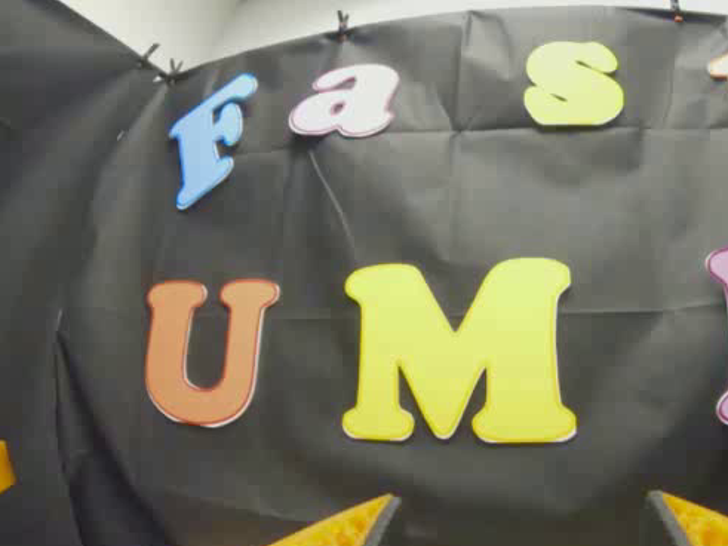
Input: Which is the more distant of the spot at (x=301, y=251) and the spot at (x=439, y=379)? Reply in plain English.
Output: The spot at (x=301, y=251), by depth.
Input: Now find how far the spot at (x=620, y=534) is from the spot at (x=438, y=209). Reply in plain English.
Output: Roughly 66.6 centimeters.
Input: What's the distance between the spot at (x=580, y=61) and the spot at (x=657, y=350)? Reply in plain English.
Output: Around 69.7 centimeters.
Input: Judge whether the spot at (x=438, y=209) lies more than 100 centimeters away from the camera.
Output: No.
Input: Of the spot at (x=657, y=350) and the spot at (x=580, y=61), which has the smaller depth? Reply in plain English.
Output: The spot at (x=657, y=350) is closer.
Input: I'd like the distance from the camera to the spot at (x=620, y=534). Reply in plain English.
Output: Its depth is about 52.3 centimeters.
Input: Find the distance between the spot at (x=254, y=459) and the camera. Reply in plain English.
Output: It's 73.2 centimeters away.
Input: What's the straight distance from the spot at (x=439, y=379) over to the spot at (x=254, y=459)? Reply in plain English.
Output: It's about 35.3 centimeters.
